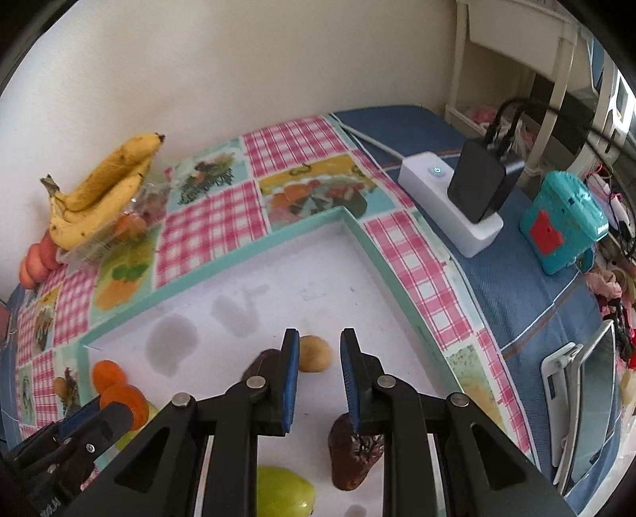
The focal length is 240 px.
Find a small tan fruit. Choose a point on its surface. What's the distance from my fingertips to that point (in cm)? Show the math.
Where the fingertips would meet: at (318, 340), depth ≈ 12.9 cm
Small tan fruit: at (314, 348), depth ≈ 14.7 cm
Forward = object depth − fingertip depth = 14.7 − 12.9 = 1.8 cm
Right of the fingertips ≈ -0.3 cm
Down from the fingertips ≈ 1.0 cm
Straight-line distance = √(forward² + right² + down²) = √(1.8² + (-0.3)² + 1.0²) = 2.1 cm
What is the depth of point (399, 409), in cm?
6.3
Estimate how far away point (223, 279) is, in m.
0.184
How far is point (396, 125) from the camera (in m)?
0.302
